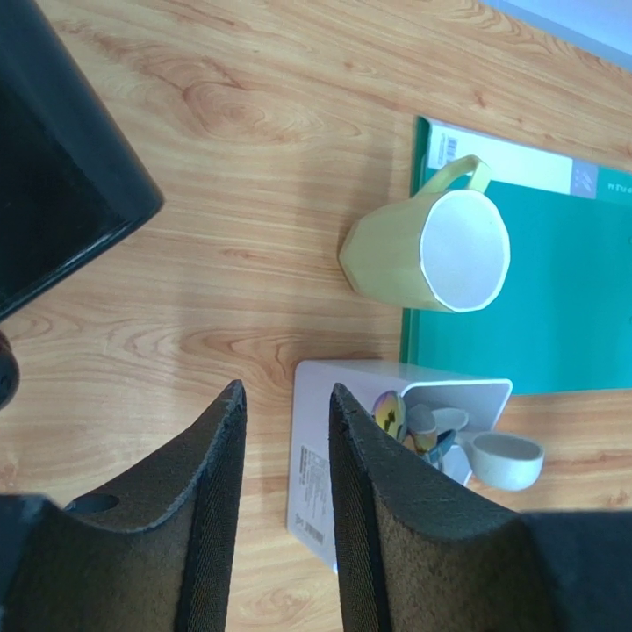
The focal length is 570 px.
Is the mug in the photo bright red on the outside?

No, it's pale yellow.

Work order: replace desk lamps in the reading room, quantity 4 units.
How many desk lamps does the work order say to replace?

The work order says to replace 4 units.

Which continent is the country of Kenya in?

Kenya is in Africa.

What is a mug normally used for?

Drinking hot drinks

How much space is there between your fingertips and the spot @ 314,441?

28.7 centimeters

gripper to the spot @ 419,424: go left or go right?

Right

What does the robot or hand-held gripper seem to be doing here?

Handling items on a table

